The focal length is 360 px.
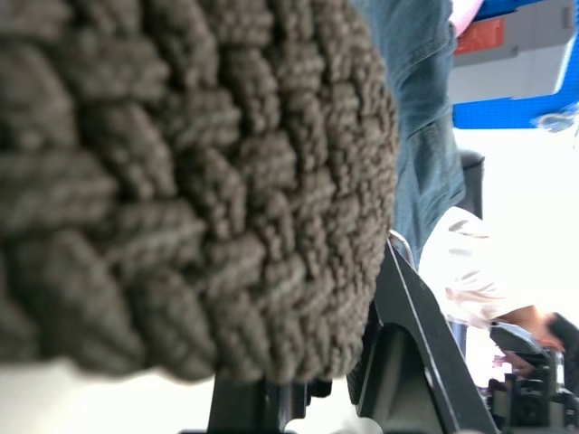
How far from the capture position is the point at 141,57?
5.2 cm

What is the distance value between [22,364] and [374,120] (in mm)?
76

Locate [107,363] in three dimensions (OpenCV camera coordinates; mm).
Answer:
(-28, 23, 55)

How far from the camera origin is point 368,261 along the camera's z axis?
2.60 inches

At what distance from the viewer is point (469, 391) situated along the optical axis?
5.8 centimetres

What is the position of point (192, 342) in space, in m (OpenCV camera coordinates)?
(-0.016, 0.020, 0.056)

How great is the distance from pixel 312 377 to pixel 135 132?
48mm

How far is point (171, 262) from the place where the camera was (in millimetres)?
57

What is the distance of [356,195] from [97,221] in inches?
1.63

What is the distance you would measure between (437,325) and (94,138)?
0.066 metres

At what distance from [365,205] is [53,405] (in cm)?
6.4

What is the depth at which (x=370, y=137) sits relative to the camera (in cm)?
6.2

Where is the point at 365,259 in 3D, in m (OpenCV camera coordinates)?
(0.014, 0.008, 0.065)

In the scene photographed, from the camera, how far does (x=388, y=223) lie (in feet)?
0.229

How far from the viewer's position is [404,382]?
6.1 centimetres

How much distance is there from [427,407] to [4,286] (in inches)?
2.64

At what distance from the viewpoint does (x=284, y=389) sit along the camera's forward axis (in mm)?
64

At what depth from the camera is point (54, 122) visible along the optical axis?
51 millimetres
